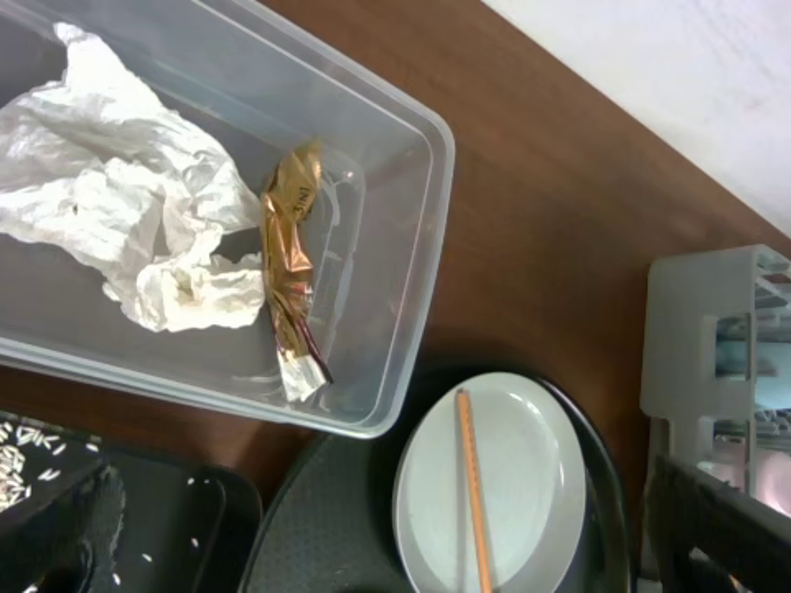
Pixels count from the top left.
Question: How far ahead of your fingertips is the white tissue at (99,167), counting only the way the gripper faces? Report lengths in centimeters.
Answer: 19.4 centimeters.

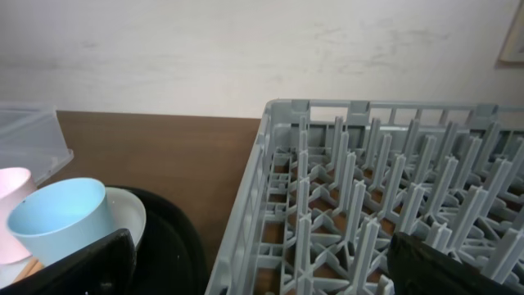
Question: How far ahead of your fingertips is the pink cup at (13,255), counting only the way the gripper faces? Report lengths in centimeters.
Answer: 13.7 centimeters.

